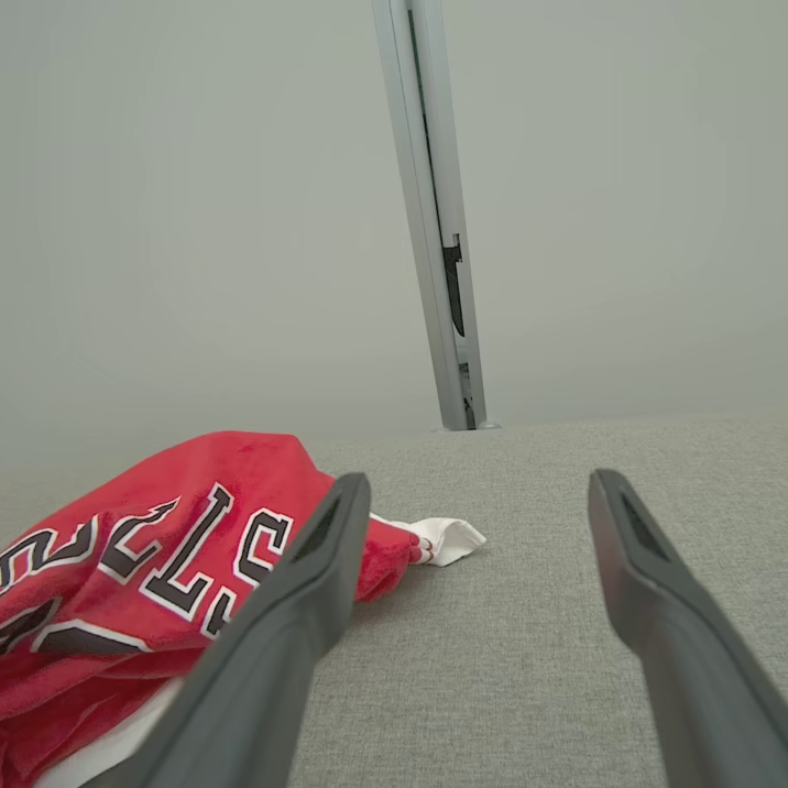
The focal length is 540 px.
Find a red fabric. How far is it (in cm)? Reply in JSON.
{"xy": [68, 631], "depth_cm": 19.7}
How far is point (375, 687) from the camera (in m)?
0.234
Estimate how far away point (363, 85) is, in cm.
61.5
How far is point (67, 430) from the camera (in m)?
0.815
